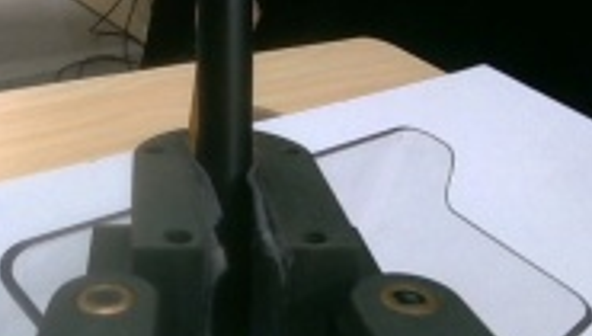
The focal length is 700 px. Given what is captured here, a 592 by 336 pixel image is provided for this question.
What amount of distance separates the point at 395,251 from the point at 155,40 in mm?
1368

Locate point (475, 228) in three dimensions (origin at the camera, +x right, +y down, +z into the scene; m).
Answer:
(0.045, 0.016, 0.193)

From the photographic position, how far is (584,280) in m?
0.370

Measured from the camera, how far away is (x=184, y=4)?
144.3 cm

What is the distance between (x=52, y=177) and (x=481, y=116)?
1.067ft

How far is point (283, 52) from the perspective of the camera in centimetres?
56.8

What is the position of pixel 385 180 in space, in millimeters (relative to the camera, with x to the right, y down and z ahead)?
(23, 3, 196)

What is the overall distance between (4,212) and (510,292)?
0.180 metres

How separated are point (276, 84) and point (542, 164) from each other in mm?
178

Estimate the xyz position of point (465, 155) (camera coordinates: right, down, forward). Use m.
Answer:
(0.099, -0.008, 0.449)

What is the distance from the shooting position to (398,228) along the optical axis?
201mm

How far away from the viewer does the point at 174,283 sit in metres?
0.078

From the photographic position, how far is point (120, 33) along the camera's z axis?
205.5 cm

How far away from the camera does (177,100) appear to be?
1.421 ft

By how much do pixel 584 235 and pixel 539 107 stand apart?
181mm

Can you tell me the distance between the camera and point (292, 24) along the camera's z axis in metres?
1.528

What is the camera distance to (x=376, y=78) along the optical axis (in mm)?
578
